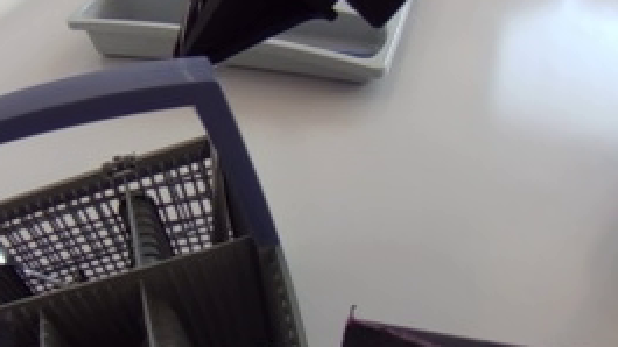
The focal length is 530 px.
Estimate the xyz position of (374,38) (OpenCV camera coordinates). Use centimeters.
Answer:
(7.0, -13.5, 52.3)

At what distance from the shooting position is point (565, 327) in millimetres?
311

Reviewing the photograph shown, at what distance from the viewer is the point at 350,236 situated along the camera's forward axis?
37.4cm

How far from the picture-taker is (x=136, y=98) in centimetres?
15.4

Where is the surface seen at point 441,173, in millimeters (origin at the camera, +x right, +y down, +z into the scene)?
(106, -1, 411)

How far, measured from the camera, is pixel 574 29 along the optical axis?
554 mm

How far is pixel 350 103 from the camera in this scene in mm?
478

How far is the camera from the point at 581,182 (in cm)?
39.5

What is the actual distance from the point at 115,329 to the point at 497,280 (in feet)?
0.81

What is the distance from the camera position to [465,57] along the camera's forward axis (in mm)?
521

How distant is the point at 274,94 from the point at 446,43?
0.20m

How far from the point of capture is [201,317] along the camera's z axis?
254 millimetres

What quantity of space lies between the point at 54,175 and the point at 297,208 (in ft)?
0.75

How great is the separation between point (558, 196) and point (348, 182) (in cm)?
17.1

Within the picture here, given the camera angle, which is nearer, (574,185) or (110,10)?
(574,185)

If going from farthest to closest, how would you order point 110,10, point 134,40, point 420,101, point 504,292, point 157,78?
point 110,10, point 134,40, point 420,101, point 504,292, point 157,78

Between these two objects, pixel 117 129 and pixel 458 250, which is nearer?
pixel 458 250
